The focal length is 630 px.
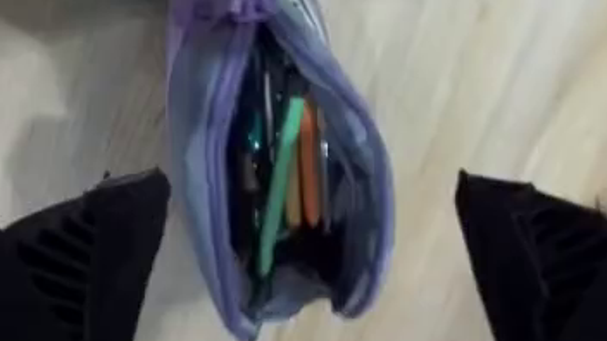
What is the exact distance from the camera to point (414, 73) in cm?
39.3

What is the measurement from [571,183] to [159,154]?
0.30 m

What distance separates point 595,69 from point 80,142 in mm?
342

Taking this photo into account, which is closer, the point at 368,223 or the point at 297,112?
the point at 368,223

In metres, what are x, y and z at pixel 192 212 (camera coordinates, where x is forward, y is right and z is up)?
(0.296, -0.052, -0.020)

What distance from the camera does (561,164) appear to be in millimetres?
452

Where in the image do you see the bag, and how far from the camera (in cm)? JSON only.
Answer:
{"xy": [271, 154], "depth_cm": 34.8}

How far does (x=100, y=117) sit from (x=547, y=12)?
28.8 centimetres

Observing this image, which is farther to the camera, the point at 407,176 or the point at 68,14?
the point at 407,176

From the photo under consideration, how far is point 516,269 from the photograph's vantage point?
16.0cm

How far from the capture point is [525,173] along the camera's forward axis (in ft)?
1.46

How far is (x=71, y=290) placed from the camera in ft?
0.51

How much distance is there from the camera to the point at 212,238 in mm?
296

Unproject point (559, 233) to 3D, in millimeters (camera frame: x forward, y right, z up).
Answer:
(166, 67, -17)

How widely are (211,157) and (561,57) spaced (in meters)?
0.27

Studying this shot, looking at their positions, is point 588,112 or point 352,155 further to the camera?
point 588,112

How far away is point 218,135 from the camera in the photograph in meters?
0.27

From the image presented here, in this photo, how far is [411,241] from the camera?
1.423ft
